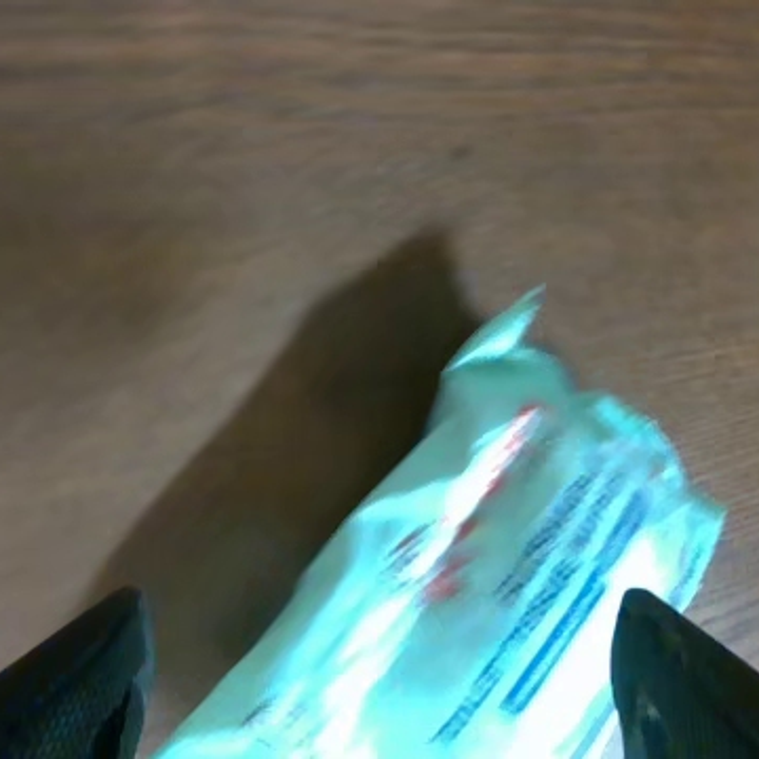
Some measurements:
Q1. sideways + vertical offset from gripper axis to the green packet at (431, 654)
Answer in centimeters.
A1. Go 1.1 centimeters to the right and 2.4 centimeters down.

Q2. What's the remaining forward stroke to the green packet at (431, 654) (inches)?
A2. The green packet at (431, 654) is 0.7 inches ahead.

